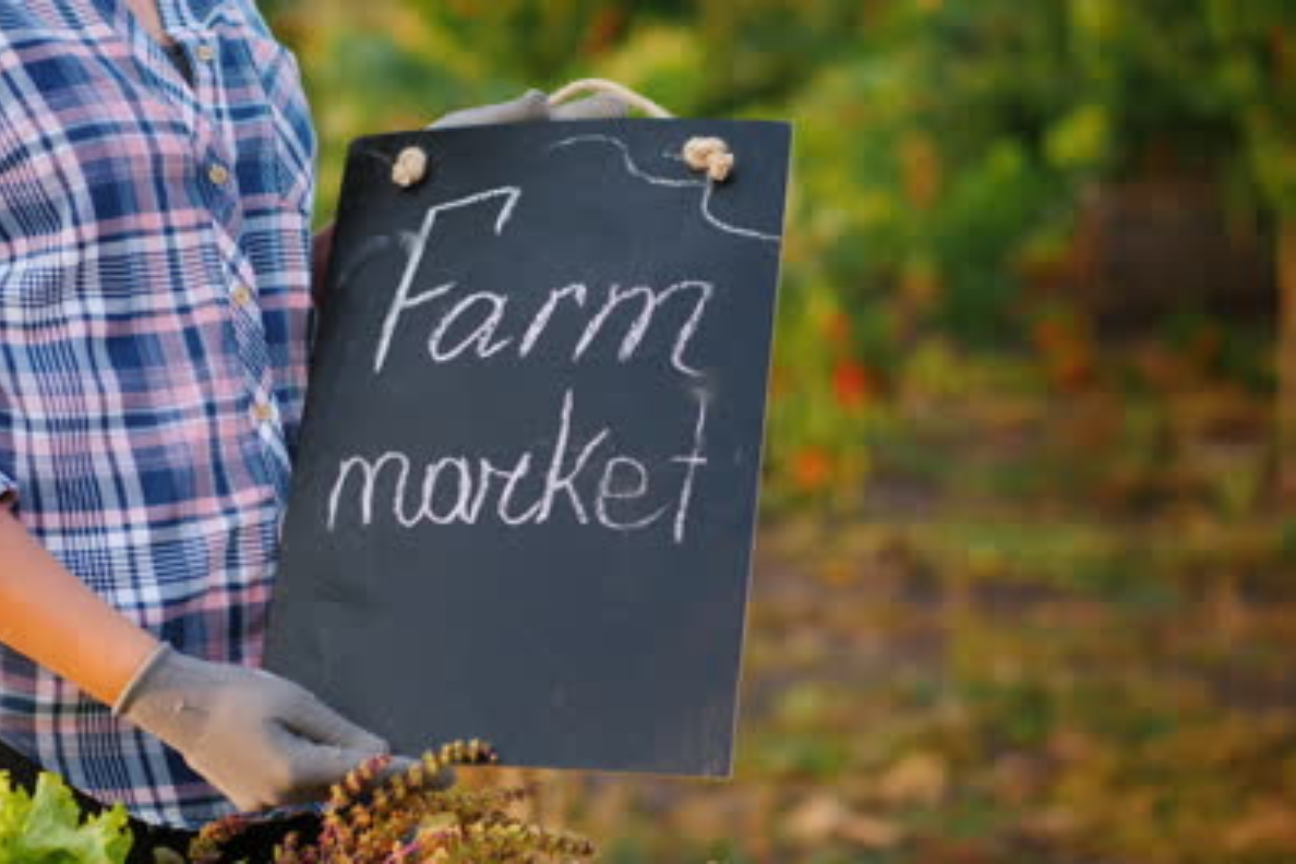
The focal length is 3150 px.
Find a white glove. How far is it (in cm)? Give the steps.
Position in the image: (243, 728)
Edge pixels: (129, 685), (351, 767)
Apparent span = sqrt((351 - 129)^2 + (767 - 685)^2) = 237 px
True span ≈ 15.0 cm
Distance from the camera = focal length * true span / apparent span = 3150 * 15.0 / 237 = 199.4 cm
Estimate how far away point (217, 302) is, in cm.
213.7
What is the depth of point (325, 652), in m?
2.102
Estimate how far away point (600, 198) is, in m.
2.185
